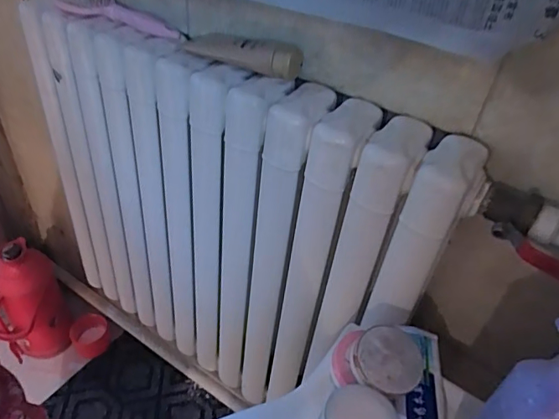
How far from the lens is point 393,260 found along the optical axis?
578mm

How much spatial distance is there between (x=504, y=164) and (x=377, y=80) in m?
0.161

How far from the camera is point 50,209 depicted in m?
1.394

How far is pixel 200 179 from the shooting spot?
0.747m

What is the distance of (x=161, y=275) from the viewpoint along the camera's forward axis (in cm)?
97.9

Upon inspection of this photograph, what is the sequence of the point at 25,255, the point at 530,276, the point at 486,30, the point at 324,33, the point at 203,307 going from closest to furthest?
the point at 486,30 < the point at 324,33 < the point at 530,276 < the point at 203,307 < the point at 25,255

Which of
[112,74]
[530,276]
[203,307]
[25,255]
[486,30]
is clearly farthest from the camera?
[25,255]

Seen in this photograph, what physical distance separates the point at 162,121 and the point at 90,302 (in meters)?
0.921

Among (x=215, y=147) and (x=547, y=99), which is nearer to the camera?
(x=547, y=99)

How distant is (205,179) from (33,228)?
100.6cm

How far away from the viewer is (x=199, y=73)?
61.0cm

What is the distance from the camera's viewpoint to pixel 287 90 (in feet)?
1.996

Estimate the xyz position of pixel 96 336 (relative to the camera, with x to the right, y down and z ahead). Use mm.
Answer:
(-562, 391, 1440)

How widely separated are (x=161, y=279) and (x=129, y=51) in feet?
1.655

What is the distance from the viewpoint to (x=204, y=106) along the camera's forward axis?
613 mm

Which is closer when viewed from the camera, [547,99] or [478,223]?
[547,99]

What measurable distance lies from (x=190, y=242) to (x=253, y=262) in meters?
0.137

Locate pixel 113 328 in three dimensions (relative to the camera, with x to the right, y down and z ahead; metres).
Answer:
(-0.515, 0.370, 1.458)

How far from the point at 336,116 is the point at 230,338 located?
573mm

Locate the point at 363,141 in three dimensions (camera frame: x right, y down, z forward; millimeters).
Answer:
(89, -73, 539)

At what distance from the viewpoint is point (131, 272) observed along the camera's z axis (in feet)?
3.356

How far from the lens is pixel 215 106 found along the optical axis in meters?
0.604

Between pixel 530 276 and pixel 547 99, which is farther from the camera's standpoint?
pixel 530 276
